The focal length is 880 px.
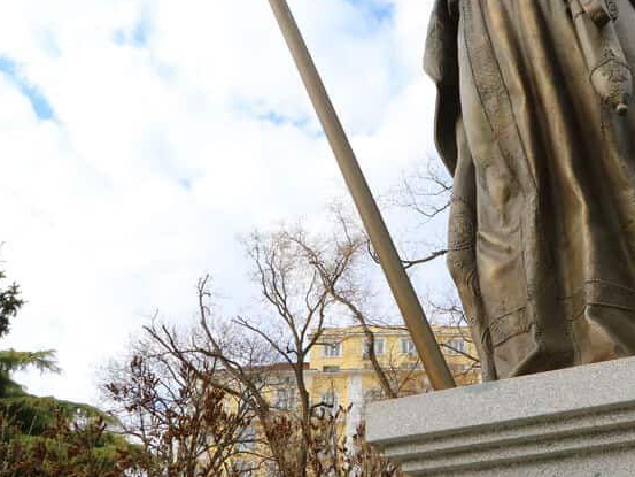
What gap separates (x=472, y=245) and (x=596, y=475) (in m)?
0.97

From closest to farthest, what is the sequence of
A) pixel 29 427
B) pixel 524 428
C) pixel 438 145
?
pixel 524 428 < pixel 438 145 < pixel 29 427

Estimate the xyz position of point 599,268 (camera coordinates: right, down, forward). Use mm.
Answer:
(713, 75, 2167)

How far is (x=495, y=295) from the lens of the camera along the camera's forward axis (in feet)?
7.79

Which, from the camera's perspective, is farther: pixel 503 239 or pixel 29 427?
pixel 29 427

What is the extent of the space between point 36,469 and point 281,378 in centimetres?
1417

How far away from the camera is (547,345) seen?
2.19 meters

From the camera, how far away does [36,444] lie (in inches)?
378

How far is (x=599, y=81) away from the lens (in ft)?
7.35

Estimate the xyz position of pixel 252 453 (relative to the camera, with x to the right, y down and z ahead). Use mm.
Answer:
(-579, 1957, 8203)

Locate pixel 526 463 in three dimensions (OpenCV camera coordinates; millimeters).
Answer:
(421, 451, 1749)

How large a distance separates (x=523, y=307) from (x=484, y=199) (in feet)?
1.34

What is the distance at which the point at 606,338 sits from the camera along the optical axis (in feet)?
6.76

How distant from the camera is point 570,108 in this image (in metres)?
2.42

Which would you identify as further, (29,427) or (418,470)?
(29,427)

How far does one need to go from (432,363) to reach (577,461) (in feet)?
2.10

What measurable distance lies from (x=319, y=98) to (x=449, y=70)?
0.48m

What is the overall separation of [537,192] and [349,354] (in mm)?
40414

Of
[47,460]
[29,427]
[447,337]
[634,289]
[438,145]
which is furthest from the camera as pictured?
[447,337]

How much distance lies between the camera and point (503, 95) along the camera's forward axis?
256cm

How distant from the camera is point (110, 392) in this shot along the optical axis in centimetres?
738

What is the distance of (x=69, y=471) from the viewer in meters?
7.12

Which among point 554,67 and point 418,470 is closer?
point 418,470
